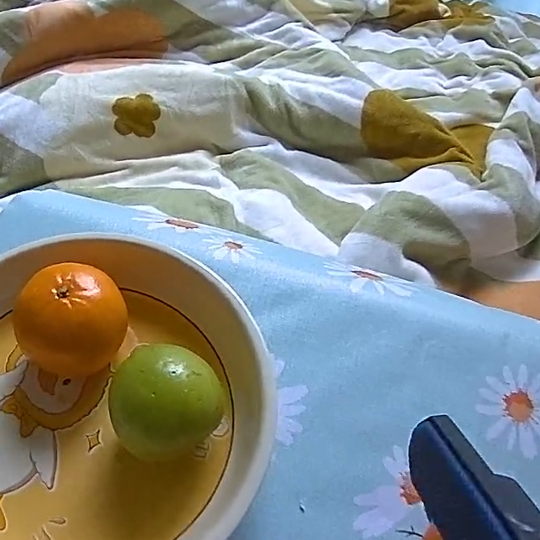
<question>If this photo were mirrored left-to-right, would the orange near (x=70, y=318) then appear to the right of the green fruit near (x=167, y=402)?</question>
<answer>yes</answer>
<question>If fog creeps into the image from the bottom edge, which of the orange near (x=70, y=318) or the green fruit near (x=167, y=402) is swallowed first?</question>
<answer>the green fruit</answer>
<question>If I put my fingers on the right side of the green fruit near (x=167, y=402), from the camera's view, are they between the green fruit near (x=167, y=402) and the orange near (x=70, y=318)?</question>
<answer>no</answer>
